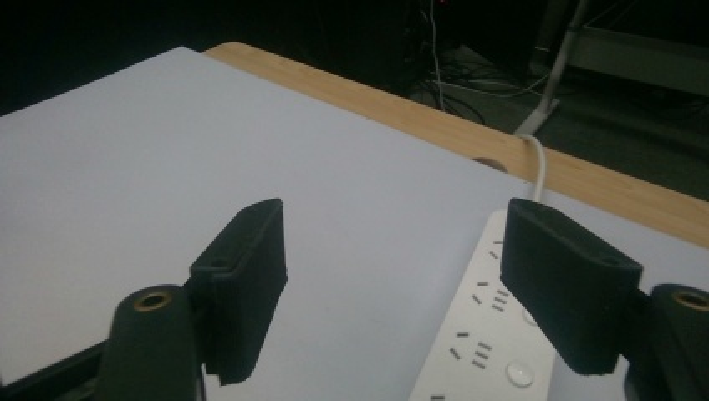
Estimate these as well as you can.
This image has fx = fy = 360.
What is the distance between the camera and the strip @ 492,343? The camera sees the strip @ 492,343 at a depth of 9 inches.
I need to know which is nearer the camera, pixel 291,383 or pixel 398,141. From the camera's viewpoint, the closer of pixel 291,383 and pixel 398,141 is pixel 291,383.
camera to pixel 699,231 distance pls Pixel 699,231 lies at roughly 13 inches from the camera.
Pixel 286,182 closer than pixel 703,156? yes
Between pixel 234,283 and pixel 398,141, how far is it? The distance separating pixel 398,141 and pixel 234,283 is roughly 15 inches.
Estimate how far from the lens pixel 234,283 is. Pixel 234,283 appears at a camera distance of 3 inches.
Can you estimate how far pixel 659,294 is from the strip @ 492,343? Going straight from the strip @ 492,343 to pixel 659,294 covers 7 inches.
